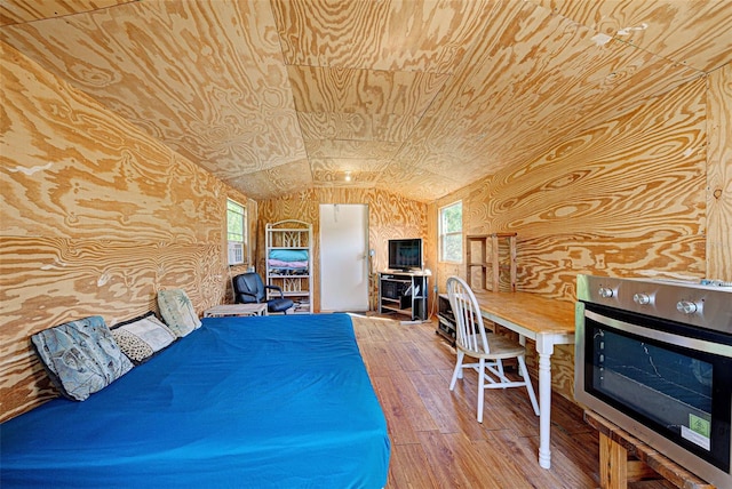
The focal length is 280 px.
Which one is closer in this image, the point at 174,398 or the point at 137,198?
the point at 174,398

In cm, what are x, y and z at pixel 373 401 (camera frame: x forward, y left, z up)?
(130, -3, -74)

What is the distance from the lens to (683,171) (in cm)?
150

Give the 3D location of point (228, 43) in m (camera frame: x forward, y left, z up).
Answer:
(1.51, 0.75, 1.10)

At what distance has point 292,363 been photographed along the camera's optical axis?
1695 millimetres

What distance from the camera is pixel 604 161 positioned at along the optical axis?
1.94 m

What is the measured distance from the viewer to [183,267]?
2688mm

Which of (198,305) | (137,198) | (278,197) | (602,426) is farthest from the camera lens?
(278,197)

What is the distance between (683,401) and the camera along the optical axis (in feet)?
3.36

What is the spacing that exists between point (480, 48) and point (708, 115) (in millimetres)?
1177

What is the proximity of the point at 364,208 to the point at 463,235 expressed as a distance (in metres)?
2.14

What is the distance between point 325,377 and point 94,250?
5.17 feet

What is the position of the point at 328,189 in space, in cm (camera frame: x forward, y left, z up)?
(542, 73, 109)

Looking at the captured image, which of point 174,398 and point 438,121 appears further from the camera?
point 438,121

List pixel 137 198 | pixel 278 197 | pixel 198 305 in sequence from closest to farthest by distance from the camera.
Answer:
pixel 137 198
pixel 198 305
pixel 278 197

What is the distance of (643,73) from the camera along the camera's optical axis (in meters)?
1.48

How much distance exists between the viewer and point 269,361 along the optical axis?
5.70 ft

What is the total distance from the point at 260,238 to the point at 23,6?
4271mm

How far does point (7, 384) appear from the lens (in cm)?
121

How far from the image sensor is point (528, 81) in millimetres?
1732

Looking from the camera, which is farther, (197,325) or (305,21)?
(197,325)

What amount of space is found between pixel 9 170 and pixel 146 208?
91 cm

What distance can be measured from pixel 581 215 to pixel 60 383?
3287mm
